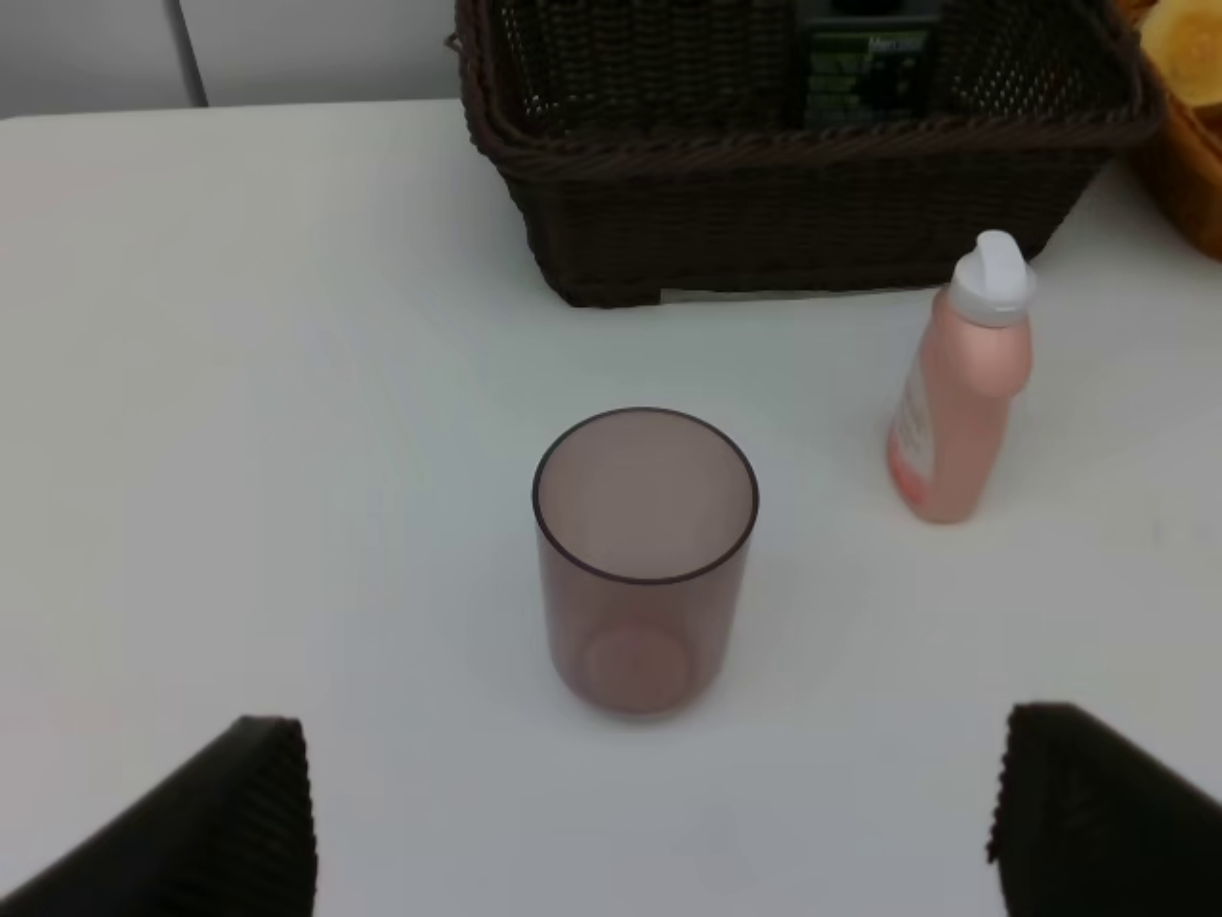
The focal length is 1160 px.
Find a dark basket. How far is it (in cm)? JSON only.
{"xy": [631, 119], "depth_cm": 64.2}
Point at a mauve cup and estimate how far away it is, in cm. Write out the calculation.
Location: (646, 495)
Endpoints: (645, 409), (645, 713)
Span in pixels = 713 − 409 = 304 px
Actual span ≈ 10.5 cm
Depth = focal length × actual span ÷ span in pixels = 1160 × 10.5 ÷ 304 = 40.1 cm
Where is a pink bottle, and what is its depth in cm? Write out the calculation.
Location: (974, 358)
Endpoints: (914, 359), (1014, 393)
Span in pixels = √((1014 − 914)² + (393 − 359)²) = 106 px
Actual span ≈ 4.1 cm
Depth = focal length × actual span ÷ span in pixels = 1160 × 4.1 ÷ 106 = 44.9 cm
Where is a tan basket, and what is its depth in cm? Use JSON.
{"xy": [1177, 163], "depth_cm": 58.2}
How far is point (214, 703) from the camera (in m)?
0.41
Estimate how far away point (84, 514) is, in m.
0.47
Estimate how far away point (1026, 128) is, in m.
0.47
